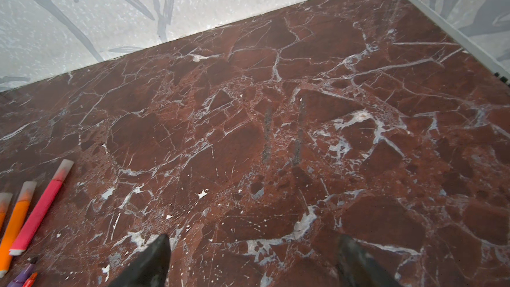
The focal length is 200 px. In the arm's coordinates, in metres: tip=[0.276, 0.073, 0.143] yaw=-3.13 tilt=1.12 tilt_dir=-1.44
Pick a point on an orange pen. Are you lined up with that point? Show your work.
Orange pen: pixel (18, 211)
Going straight down, the gripper lands at: (282, 265)
Offset right in the picture ≈ -0.395 m
Offset up in the picture ≈ 0.076 m
Picture right, in the arm's axes = (cos(yaw), sin(yaw)) = (cos(-3.13), sin(-3.13)) = (-1.000, -0.012)
Picture up, in the arm's axes = (-sin(yaw), cos(yaw)) = (0.012, -1.000)
Move = offset right × picture right + offset up × picture up = -0.395 × (-1.000, -0.012) + 0.076 × (0.012, -1.000) = (0.396, -0.071) m
New position = tip + move = (0.276, 0.073) + (0.396, -0.071) = (0.672, 0.002) m
Distance to move = √(0.396² + (-0.071)²) = 0.402 m
Lined up (within 0.02 m)? 0.402 ≥ 0.02, so no
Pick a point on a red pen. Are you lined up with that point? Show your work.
Red pen: pixel (26, 286)
Going straight down, the gripper lands at: (282, 265)
Offset right in the picture ≈ -0.315 m
Offset up in the picture ≈ -0.013 m
Picture right, in the arm's axes = (cos(yaw), sin(yaw)) = (cos(-3.13), sin(-3.13)) = (-1.000, -0.012)
Picture up, in the arm's axes = (-sin(yaw), cos(yaw)) = (0.012, -1.000)
Move = offset right × picture right + offset up × picture up = -0.315 × (-1.000, -0.012) + (-0.013) × (0.012, -1.000) = (0.315, 0.017) m
New position = tip + move = (0.276, 0.073) + (0.315, 0.017) = (0.591, 0.090) m
Distance to move = √(0.315² + 0.017²) = 0.315 m
Lined up (within 0.02 m)? 0.315 ≥ 0.02, so no
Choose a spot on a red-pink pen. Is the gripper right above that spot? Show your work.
Red-pink pen: pixel (28, 230)
Going straight down, the gripper lands at: (282, 265)
Offset right in the picture ≈ -0.356 m
Offset up in the picture ≈ 0.048 m
Picture right, in the arm's axes = (cos(yaw), sin(yaw)) = (cos(-3.13), sin(-3.13)) = (-1.000, -0.012)
Picture up, in the arm's axes = (-sin(yaw), cos(yaw)) = (0.012, -1.000)
Move = offset right × picture right + offset up × picture up = -0.356 × (-1.000, -0.012) + 0.048 × (0.012, -1.000) = (0.357, -0.044) m
New position = tip + move = (0.276, 0.073) + (0.357, -0.044) = (0.633, 0.029) m
Distance to move = √(0.357² + (-0.044)²) = 0.360 m
Lined up (within 0.02 m)? 0.360 ≥ 0.02, so no
